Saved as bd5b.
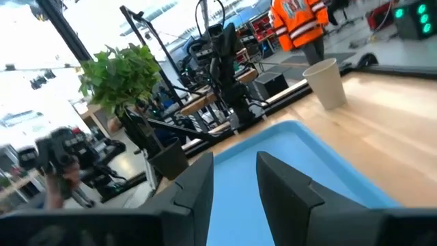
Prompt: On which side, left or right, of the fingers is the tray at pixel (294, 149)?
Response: right

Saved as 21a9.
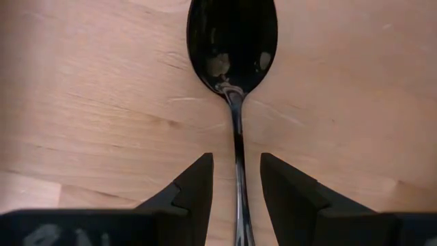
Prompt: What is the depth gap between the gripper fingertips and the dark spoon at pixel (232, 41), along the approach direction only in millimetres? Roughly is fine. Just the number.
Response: 12

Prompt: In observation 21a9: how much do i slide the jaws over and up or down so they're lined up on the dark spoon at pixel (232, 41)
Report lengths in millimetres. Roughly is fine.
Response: 4 left / 55 up

